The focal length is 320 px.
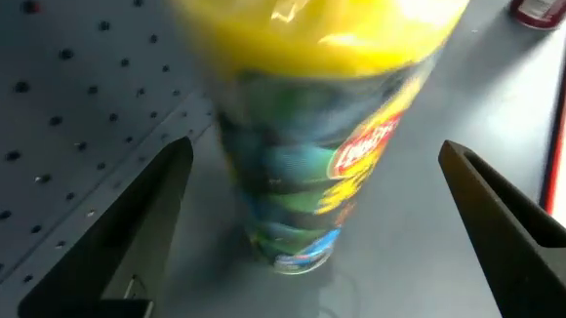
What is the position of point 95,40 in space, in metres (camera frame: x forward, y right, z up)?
(0.180, -0.103, 0.065)

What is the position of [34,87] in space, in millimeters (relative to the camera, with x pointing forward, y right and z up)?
(163, -123, 35)

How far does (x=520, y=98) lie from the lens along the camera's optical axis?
324 millimetres

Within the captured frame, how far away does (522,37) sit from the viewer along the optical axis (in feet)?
1.238

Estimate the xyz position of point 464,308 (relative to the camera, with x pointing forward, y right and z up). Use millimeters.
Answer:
(219, 128, -106)

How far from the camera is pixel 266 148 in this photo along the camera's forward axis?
9.8 centimetres

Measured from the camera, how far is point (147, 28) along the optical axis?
207 millimetres

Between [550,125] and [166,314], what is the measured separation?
38.0 centimetres

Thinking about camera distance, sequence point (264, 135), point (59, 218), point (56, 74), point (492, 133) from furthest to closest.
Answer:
point (492, 133) > point (59, 218) > point (56, 74) > point (264, 135)

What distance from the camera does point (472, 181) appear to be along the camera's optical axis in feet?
0.339

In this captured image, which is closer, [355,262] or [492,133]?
[355,262]

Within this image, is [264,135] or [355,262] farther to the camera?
[355,262]

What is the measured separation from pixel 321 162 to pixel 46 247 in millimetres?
201

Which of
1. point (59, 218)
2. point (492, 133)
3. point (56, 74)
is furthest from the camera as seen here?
point (492, 133)

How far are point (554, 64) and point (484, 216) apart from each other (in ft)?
1.218

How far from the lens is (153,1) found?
20.3 cm

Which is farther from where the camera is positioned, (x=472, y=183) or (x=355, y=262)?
(x=355, y=262)

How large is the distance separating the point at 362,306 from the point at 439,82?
24.7cm

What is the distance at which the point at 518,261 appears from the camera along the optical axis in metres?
0.081

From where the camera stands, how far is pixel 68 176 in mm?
201

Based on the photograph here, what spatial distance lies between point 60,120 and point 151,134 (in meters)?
0.069

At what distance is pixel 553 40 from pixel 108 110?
478mm

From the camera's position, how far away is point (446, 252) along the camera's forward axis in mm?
240
